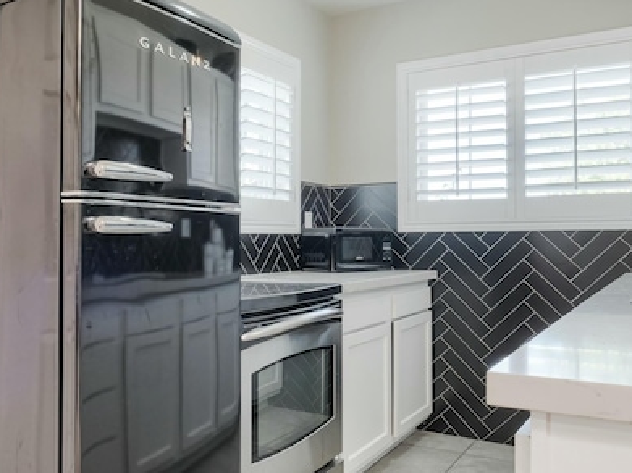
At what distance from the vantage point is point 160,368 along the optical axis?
4.81ft

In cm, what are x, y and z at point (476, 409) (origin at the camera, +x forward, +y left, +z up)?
(339, -91, -99)

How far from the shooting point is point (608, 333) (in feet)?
3.42

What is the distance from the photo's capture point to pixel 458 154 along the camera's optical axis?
351cm

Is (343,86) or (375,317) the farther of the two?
(343,86)

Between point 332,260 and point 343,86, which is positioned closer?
point 332,260

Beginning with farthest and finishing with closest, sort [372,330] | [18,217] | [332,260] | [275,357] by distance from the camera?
[332,260]
[372,330]
[275,357]
[18,217]

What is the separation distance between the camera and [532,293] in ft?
10.8

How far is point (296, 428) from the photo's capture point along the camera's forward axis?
211cm

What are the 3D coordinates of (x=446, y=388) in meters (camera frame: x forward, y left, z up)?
(3.47, -0.77, -0.89)

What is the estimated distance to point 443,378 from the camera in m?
3.48

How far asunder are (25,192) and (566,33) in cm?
295

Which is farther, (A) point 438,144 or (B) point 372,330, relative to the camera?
(A) point 438,144

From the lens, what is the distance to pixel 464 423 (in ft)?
11.2

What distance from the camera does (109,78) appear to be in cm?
134

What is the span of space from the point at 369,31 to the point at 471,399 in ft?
7.63

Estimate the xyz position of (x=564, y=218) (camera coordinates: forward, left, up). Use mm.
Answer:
(3218, -1319, 90)

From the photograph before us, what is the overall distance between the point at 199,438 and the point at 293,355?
1.84ft

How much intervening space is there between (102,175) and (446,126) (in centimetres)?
261

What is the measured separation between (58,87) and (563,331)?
1123mm

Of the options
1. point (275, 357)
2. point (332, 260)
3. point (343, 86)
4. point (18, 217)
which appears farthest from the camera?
point (343, 86)

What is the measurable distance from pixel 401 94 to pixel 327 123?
508mm

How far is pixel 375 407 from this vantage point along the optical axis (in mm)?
2799
